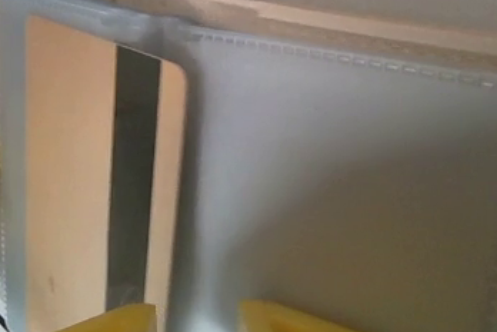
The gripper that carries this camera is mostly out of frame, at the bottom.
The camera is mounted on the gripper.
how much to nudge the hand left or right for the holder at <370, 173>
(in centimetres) right by 2.3 cm
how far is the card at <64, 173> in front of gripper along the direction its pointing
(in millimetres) 35 mm
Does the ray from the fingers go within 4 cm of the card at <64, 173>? yes
